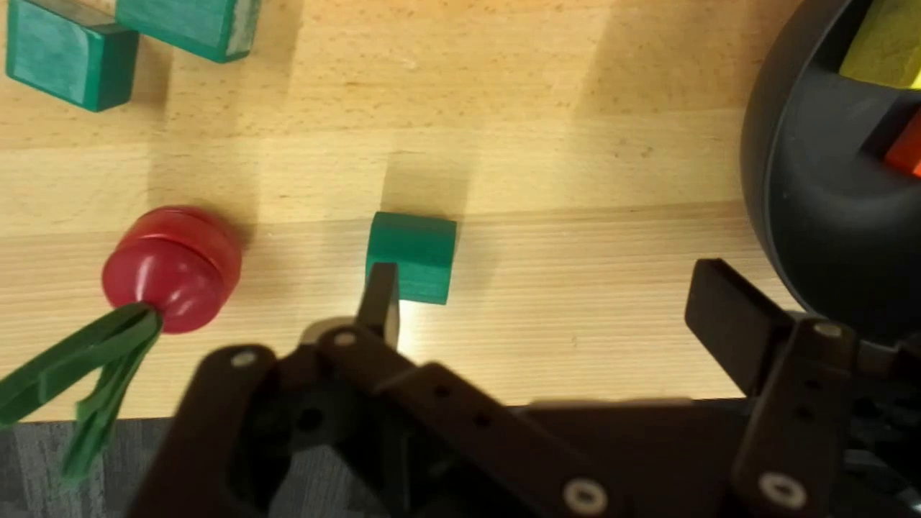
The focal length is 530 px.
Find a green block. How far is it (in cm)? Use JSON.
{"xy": [417, 252], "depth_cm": 22.5}
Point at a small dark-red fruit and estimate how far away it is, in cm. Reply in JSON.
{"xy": [172, 270], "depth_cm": 21.4}
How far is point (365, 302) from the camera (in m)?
0.130
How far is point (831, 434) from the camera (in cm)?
7.8
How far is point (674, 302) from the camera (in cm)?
27.4
